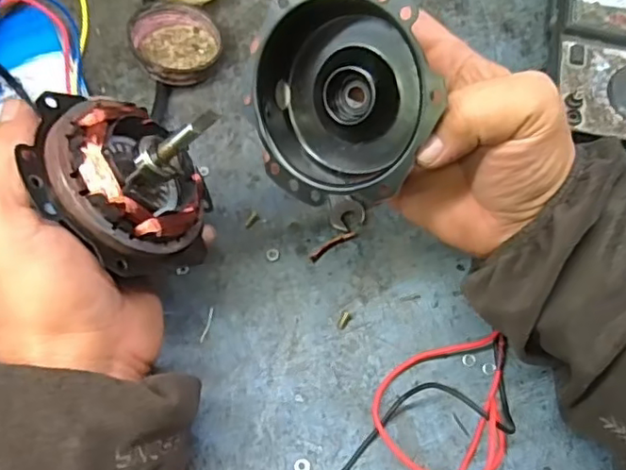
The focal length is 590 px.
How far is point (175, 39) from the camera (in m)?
0.406
